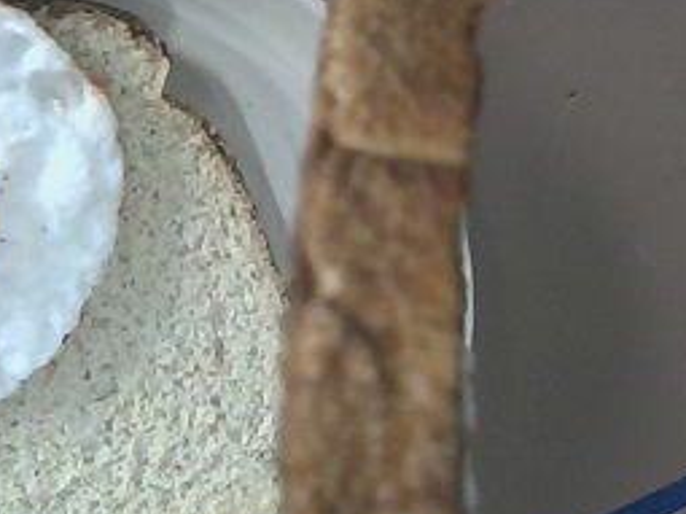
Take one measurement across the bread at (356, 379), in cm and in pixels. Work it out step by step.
Real size ≈ 1.7 cm
Edges: (284, 379), (464, 379)
Size in the image = 464 − 284 = 180 px
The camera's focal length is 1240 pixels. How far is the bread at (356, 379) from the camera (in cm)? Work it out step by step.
Depth = focal length × real size ÷ size in the image = 1240 × 1.7 ÷ 180 = 11.7 cm
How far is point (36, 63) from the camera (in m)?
0.241
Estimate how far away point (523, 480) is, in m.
0.338
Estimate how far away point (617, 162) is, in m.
0.315
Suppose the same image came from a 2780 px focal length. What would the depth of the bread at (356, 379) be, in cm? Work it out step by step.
Depth = focal length × real size ÷ size in the image = 2780 × 1.7 ÷ 180 = 26.3 cm
